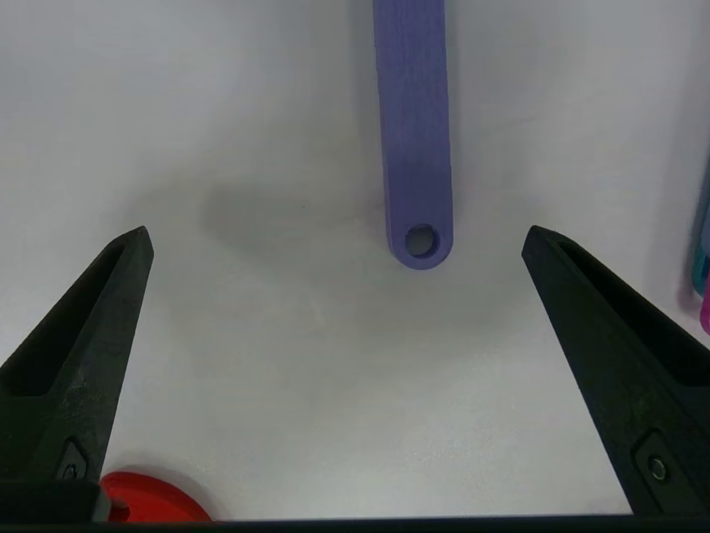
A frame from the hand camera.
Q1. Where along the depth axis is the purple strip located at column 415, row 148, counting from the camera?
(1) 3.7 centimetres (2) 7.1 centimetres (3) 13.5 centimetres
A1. 3

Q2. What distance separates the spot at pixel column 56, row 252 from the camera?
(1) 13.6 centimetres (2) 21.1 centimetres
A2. 1

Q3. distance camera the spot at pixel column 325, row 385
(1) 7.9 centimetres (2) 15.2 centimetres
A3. 2

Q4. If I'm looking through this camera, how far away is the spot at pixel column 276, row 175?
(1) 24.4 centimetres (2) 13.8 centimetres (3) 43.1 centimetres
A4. 2

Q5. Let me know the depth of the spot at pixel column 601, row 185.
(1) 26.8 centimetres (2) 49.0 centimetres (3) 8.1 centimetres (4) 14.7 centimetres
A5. 4

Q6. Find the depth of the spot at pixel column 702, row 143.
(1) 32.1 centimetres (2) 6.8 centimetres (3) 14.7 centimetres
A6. 3

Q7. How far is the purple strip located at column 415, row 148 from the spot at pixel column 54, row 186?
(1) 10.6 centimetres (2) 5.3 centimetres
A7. 1

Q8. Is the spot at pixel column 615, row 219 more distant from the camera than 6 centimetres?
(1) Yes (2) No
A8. 1

